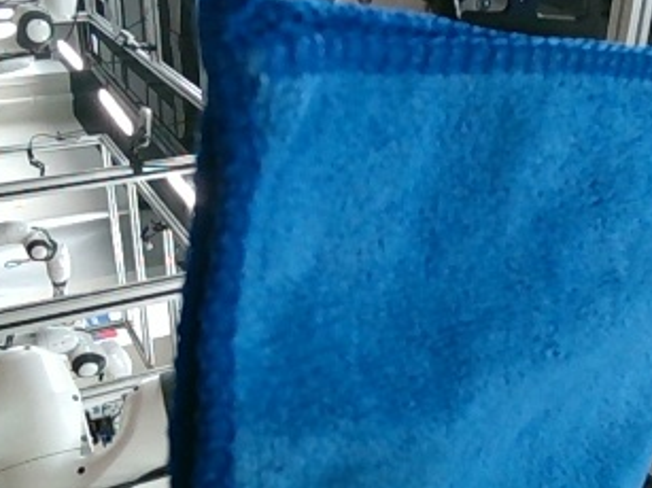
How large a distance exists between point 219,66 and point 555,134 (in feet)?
0.206

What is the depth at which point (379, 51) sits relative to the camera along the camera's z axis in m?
0.105

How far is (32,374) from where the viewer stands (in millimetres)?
888

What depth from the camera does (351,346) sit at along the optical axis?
0.121m

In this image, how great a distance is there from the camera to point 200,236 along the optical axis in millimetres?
104

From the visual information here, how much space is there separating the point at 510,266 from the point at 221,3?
0.070m

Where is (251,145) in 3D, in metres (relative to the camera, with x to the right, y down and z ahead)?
(-0.009, -0.012, 0.099)

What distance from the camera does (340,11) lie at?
0.329 ft

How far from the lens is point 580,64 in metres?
0.131

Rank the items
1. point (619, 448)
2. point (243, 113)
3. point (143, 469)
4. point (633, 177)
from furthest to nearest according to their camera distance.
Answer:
1. point (143, 469)
2. point (619, 448)
3. point (633, 177)
4. point (243, 113)

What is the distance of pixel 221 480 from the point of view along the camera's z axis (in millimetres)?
113

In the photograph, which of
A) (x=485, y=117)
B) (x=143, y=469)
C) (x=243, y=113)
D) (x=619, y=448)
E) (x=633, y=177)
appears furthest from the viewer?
(x=143, y=469)

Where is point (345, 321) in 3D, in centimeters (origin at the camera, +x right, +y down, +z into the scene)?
(0.3, 1.1, 11.9)

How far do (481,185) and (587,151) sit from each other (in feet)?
0.085

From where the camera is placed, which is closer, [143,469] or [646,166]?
[646,166]

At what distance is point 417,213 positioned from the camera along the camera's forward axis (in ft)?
0.398

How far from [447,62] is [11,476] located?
88.2 centimetres

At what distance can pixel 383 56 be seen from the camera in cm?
10.6

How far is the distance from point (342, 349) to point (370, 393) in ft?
0.036

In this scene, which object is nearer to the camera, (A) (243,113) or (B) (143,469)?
(A) (243,113)

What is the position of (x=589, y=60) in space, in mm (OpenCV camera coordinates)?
(43, -30, 133)

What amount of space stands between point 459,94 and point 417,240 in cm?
2.3

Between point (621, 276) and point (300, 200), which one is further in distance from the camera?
point (621, 276)
